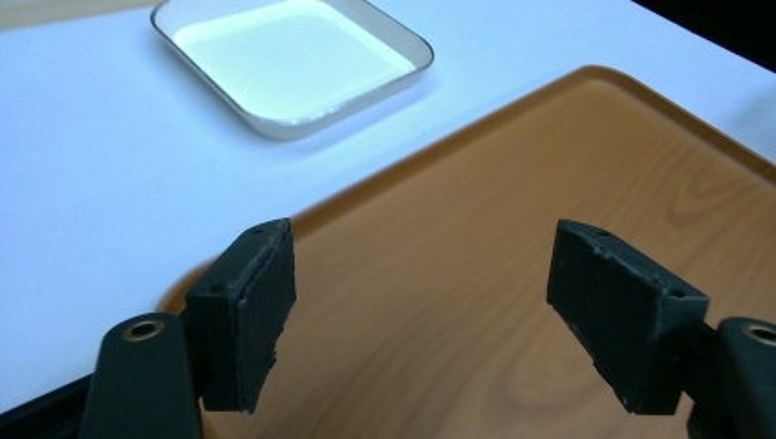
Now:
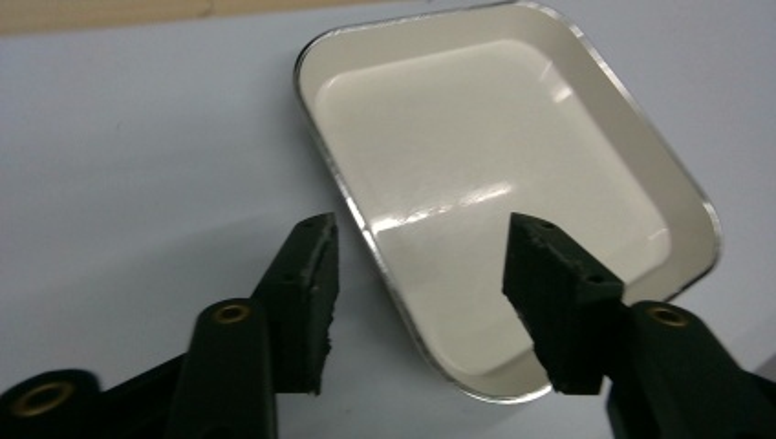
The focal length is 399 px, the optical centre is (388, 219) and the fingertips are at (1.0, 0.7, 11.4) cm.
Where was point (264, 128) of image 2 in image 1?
[144, 55]
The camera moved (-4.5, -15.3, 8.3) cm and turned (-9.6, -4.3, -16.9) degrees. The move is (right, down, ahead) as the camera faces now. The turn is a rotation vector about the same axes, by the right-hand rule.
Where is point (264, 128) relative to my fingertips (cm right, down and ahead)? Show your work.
In image 1: (144, 55)
Lens distortion: small
Without the rotation = (144, 55) rotated by (9.6, 4.3, 16.9) degrees = (231, -87)
Disparity in y = -87 - 128 = -215 px
Pixels from centre = -87 - 219 = -306 px
Depth = (focal length * move down - pixels from centre * move ahead) / disparity = (399 * (-15.3) - (-306) * 8.3) / (-215) = (-6104.7 - (-2539.8)) / (-215) = -3564.9 / (-215) = 16.6 cm
Right of the camera = (x - centre x) * depth / focal length = (264 - 388) * 16.6 / 399 = -5.2 cm
Down from the camera = (y - centre y) * depth / focal length = (128 - 219) * 16.6 / 399 = -3.8 cm
Offset = (right, down, depth) - fingertips = (-5.2, -3.8, 16.6) - (1.0, 0.7, 11.4) = (-6.2, -4.5, 5.2) cm
Is that point where the fingertips would close? no
